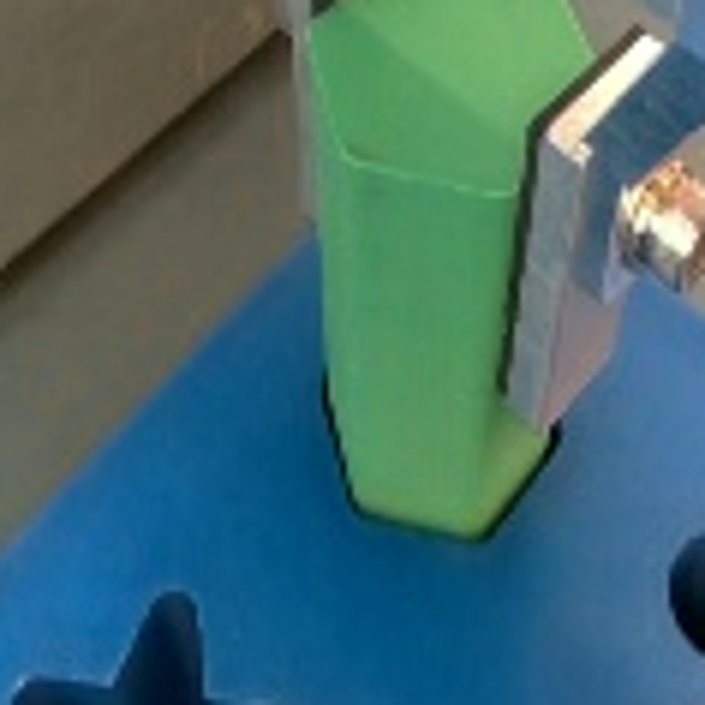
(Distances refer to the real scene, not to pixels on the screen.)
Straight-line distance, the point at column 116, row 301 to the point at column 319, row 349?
Around 96 mm
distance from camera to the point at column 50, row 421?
Around 241 mm
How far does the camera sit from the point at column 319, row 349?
Around 183 mm
